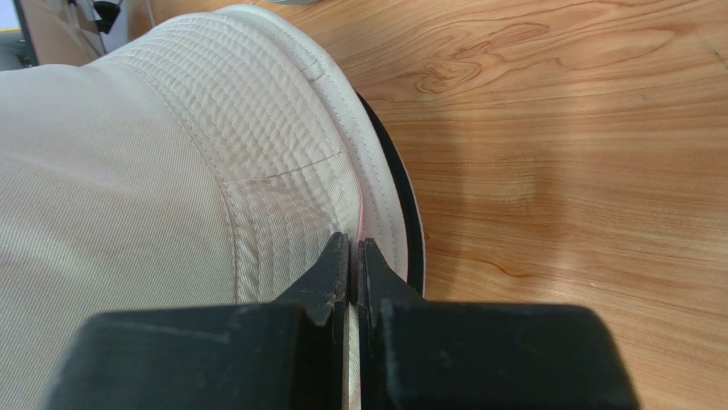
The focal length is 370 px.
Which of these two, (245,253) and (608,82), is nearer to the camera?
(245,253)

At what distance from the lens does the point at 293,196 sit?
0.14 metres

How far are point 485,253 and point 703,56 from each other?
0.417 ft

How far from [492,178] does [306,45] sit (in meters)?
0.12

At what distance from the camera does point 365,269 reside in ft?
0.35

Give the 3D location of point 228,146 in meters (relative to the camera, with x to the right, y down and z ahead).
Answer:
(-0.052, -0.023, 0.145)

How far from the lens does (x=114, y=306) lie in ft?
0.38

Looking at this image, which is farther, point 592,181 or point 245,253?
point 592,181

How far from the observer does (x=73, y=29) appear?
0.51 meters

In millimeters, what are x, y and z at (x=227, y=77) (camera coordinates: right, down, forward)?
(-55, -53, 154)

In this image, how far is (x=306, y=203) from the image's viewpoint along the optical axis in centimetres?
14.3

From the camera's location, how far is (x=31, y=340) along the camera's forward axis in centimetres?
10.5

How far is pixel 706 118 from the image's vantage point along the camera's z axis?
14.6 cm

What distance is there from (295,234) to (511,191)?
12.5 centimetres

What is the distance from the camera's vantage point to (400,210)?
0.496ft

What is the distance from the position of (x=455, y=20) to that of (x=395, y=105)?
0.208 ft

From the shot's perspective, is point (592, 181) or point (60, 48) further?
point (60, 48)

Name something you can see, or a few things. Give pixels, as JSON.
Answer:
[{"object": "black hat", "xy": [411, 232]}]
